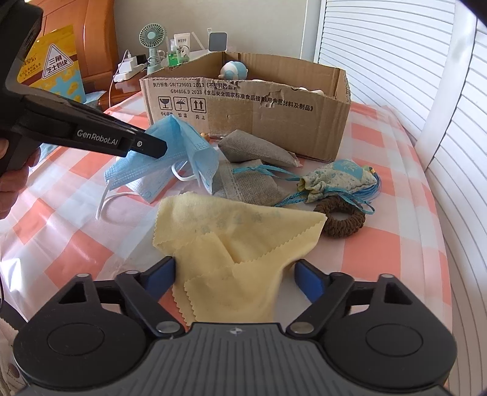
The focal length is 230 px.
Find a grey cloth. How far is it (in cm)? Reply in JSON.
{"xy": [239, 146], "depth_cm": 20.5}
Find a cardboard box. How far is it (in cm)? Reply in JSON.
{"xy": [301, 121], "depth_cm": 21.0}
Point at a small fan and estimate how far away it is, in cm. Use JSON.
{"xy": [151, 37], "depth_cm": 60.0}
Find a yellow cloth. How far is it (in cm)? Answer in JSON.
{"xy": [230, 249], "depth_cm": 15.0}
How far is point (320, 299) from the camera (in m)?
0.077
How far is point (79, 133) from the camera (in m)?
0.100
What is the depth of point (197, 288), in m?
0.132
